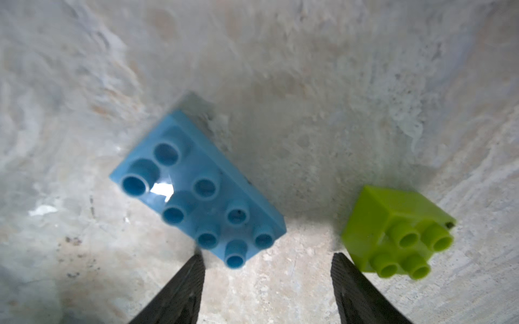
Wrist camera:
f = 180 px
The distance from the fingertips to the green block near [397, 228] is 6.2 centimeters.
